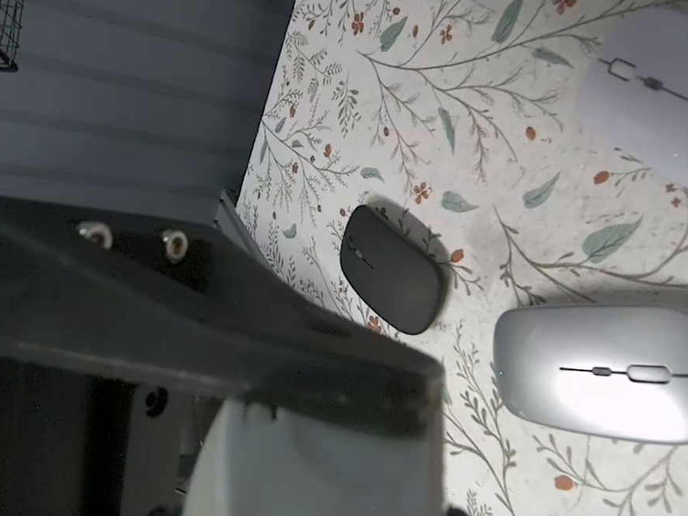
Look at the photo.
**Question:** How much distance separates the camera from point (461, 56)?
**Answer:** Estimated at 14 in.

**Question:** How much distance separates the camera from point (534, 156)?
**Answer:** Estimated at 12 in.

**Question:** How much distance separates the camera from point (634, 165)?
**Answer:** Estimated at 10 in.

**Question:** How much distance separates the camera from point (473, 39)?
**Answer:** Estimated at 14 in.

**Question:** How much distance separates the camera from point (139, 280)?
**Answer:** Estimated at 3 in.

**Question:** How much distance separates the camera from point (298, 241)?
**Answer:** Estimated at 20 in.

